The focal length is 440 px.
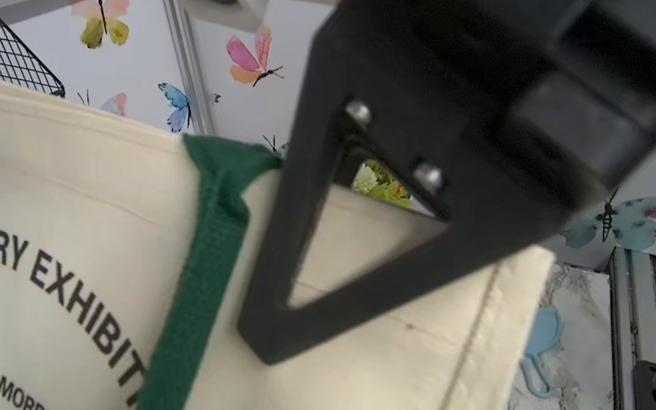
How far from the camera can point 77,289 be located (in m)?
0.14

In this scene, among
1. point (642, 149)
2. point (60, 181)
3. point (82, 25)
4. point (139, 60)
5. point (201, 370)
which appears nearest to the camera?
point (642, 149)

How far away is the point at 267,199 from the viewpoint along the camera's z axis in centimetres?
11.8

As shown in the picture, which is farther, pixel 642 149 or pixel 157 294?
pixel 157 294

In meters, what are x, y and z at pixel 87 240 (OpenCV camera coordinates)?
(-0.083, 0.012, 0.143)

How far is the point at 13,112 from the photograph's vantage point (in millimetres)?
152

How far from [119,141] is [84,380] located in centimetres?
7.7

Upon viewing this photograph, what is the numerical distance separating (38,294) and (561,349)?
56.7 cm

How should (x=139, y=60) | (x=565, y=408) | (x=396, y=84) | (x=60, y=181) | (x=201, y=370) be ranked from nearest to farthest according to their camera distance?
(x=396, y=84), (x=201, y=370), (x=60, y=181), (x=565, y=408), (x=139, y=60)

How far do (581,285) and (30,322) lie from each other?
0.67 m

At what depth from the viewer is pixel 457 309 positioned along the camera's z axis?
10.0 centimetres

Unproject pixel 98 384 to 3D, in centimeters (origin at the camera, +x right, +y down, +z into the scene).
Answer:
(-7.7, 5.6, 13.6)

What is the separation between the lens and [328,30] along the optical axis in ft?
0.33

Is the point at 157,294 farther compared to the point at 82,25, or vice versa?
the point at 82,25

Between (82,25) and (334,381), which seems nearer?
(334,381)

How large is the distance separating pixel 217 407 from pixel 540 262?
0.286 ft

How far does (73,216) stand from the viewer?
0.15 metres

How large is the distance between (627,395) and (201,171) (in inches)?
21.84

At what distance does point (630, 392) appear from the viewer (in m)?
0.49

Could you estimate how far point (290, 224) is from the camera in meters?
0.11

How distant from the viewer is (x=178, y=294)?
11.5cm

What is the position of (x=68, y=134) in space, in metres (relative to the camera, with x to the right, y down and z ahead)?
(-0.089, -0.022, 0.144)

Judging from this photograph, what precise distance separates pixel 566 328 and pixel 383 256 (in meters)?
0.56
